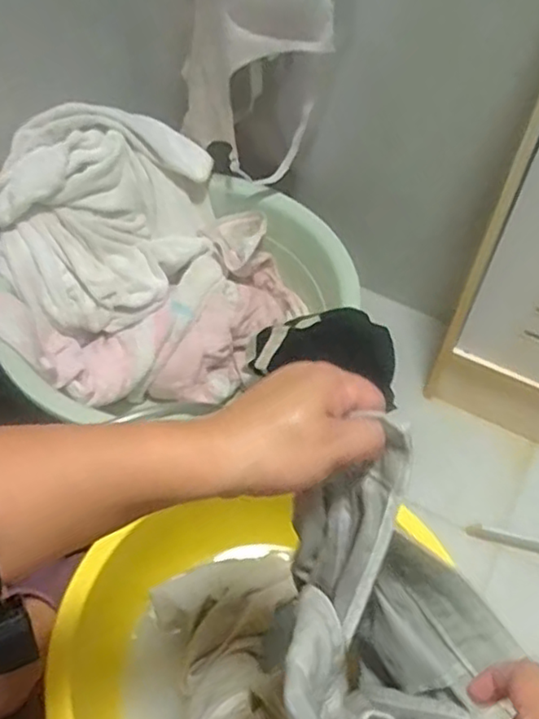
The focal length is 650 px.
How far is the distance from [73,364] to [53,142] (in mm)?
315

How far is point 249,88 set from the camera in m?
0.859

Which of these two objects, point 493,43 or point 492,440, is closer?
point 493,43

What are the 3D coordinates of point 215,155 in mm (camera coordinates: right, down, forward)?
(-80, -299, 964)

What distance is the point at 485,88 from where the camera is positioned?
0.816m

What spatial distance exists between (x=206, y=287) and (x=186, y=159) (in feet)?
0.637

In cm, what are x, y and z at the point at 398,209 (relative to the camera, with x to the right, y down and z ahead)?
(18.8, -21.8, 95.2)

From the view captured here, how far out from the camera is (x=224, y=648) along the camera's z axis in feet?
2.216

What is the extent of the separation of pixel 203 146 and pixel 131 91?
25.5 cm

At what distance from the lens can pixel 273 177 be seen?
937 millimetres

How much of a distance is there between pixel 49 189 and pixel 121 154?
109 millimetres

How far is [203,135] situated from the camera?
0.937 m

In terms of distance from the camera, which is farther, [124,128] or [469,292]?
[124,128]

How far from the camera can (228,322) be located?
0.908 meters

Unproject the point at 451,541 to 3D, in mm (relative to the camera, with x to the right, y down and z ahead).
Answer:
(234, 234, 834)

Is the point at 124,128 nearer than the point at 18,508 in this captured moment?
No

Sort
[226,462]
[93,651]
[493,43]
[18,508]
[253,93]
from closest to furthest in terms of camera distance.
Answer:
1. [18,508]
2. [226,462]
3. [93,651]
4. [493,43]
5. [253,93]

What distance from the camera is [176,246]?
94.3 cm

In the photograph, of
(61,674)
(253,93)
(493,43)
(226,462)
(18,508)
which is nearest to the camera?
(18,508)

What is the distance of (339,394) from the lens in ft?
1.124

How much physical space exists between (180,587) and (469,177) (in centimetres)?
64.9

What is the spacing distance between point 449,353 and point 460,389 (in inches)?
2.50

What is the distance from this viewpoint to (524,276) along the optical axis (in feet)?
2.498
